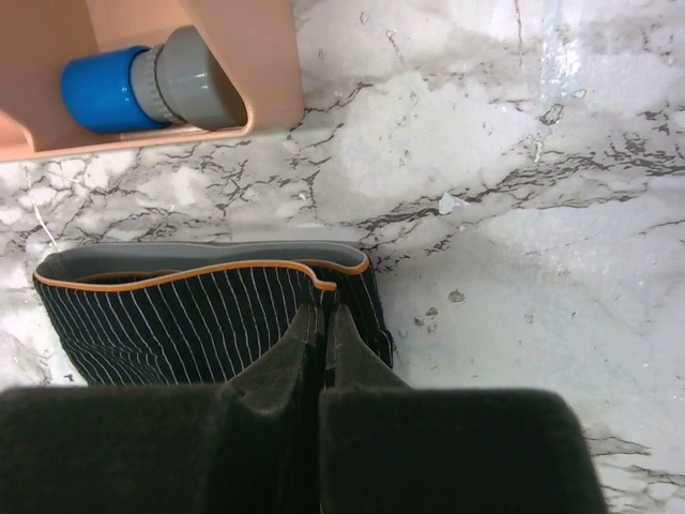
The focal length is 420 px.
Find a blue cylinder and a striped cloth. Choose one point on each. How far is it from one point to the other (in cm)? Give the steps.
Blue cylinder: pixel (96, 88), depth ≈ 13.9 cm
Striped cloth: pixel (143, 313), depth ≈ 16.2 cm
Gap across the image ≈ 7.8 cm
Depth gap = 16.2 − 13.9 = 2.3 cm
Straight-line distance = √(gap across the image² + depth gap²) = √(7.8² + 2.3²) = 8.1 cm
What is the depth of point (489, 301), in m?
0.16
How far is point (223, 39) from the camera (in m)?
0.10
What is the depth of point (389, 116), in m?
0.15
